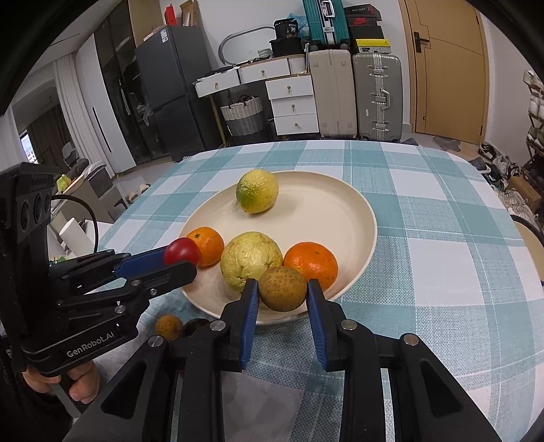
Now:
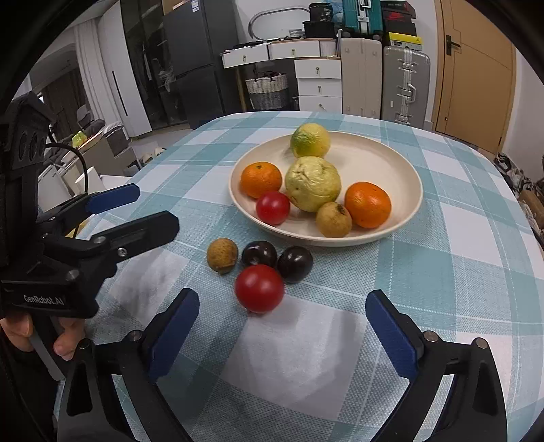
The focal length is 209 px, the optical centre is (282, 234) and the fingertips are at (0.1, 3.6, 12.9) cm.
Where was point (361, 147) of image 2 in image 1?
[315, 185]
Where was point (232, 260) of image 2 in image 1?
[175, 339]
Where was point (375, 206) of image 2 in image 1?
[317, 274]
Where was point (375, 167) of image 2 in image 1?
[330, 208]
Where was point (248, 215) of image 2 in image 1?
[184, 296]
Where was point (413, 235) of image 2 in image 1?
[367, 292]
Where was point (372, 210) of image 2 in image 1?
[314, 279]
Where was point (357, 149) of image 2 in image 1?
[310, 188]
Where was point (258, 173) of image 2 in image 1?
[196, 243]
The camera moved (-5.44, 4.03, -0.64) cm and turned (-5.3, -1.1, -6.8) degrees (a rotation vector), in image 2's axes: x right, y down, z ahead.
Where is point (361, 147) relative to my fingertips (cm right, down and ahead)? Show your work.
Same point in image 1: (315, 185)
Lens distortion: too large to triangulate
Estimated depth ≈ 25.2 cm
Right of the camera ≈ 10.8 cm
Down from the camera ≈ -11.9 cm
From the fingertips = (right, down, depth) − fingertips = (10.8, -11.9, 25.2) − (0.1, 3.6, 12.9) = (10.7, -15.5, 12.3) cm
If I closed now, would that point be between the fingertips? no
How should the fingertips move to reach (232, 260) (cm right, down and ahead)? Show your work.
Same point in image 1: (175, 339)
Lens distortion: too large to triangulate
Estimated depth ≈ 15.1 cm
Right of the camera = (x − centre x) × depth / focal length = (232 − 282) × 15.1 / 209 = -3.6 cm
Down from the camera = (y − centre y) × depth / focal length = (260 − 234) × 15.1 / 209 = 1.9 cm
From the fingertips = (right, down, depth) − fingertips = (-3.6, 1.9, 15.1) − (0.1, 3.6, 12.9) = (-3.7, -1.7, 2.2) cm
If I closed now, would that point be between the fingertips? no
